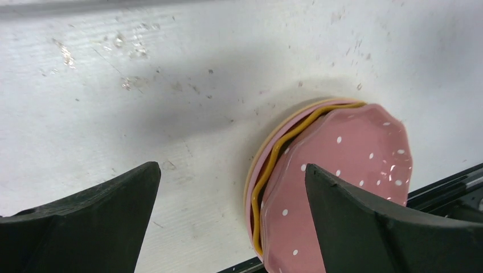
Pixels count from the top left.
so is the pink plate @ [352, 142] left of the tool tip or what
No

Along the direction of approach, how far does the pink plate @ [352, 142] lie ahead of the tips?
Roughly 6.9 centimeters ahead of the tips.

